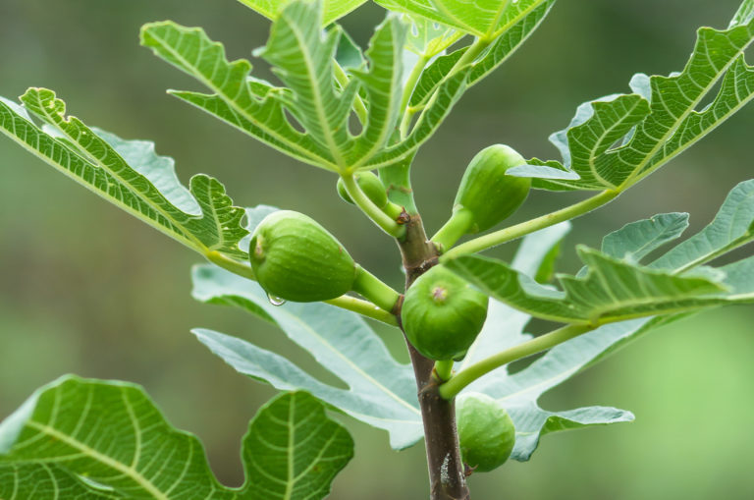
Q: Tell me which of the point at column 80, row 423 and the point at column 317, row 284 sits nearer to the lens.
1) the point at column 317, row 284
2) the point at column 80, row 423
A: 2
Q: i need the depth for the small green fig @ column 299, row 258
1) 72.3 cm
2) 43.1 cm
A: 2
Q: Report the depth value at the young leaf @ column 596, row 291.
1) 72.2 cm
2) 38.9 cm
3) 134.0 cm
4) 248.7 cm
A: 2
Q: Camera distance of the point at column 488, row 50?
1) 24.0 cm
2) 12.8 cm
3) 84.1 cm
4) 44.9 cm
A: 4
Q: How far are the young leaf @ column 596, row 291 and the small green fig @ column 299, row 258 from each other?
1) 5.6 cm
2) 10.6 cm
A: 2
Q: More than 23 cm between the camera and the point at column 749, row 83?
1) Yes
2) No
A: 1
Q: How far are the point at column 749, row 83 and the point at column 80, row 423 from each other?
1) 12.3 cm
2) 5.8 cm
3) 2.8 cm
4) 25.8 cm
A: 4
